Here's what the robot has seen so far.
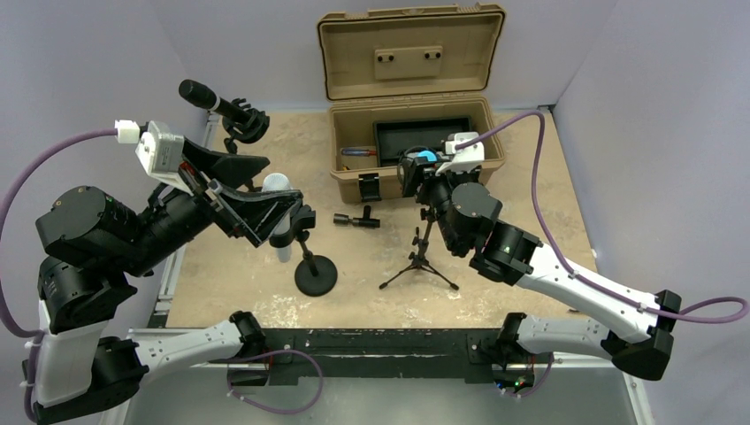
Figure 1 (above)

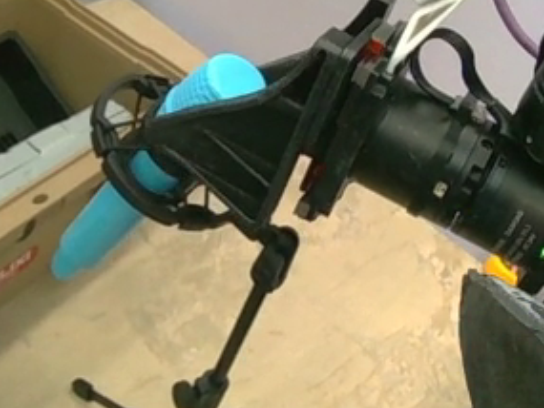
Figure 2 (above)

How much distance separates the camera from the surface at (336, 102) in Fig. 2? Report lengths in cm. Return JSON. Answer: {"estimate_cm": 35.0}
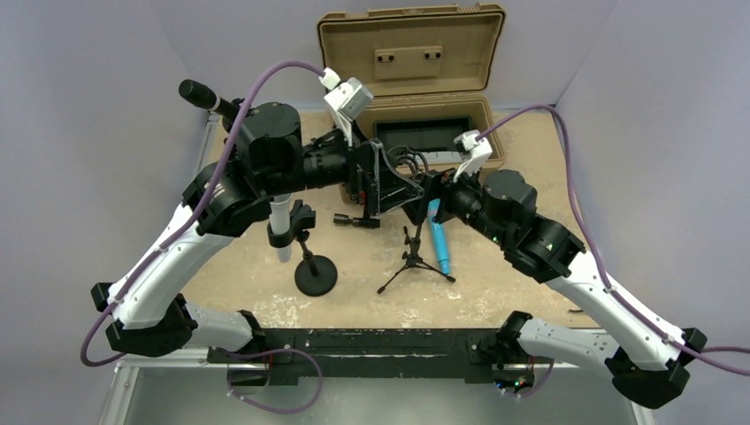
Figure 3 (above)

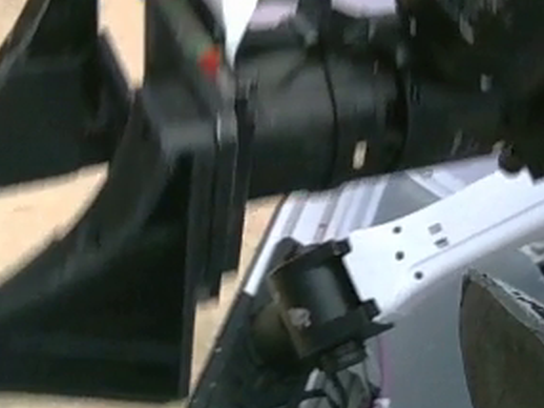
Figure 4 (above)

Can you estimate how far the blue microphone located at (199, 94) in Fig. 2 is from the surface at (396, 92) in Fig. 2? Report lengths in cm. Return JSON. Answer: {"estimate_cm": 10.0}
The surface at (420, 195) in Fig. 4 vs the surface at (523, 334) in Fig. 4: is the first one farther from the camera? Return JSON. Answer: {"estimate": true}
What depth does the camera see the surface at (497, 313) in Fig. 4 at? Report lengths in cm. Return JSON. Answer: {"estimate_cm": 12.6}
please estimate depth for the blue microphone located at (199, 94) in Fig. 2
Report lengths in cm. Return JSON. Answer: {"estimate_cm": 40.6}
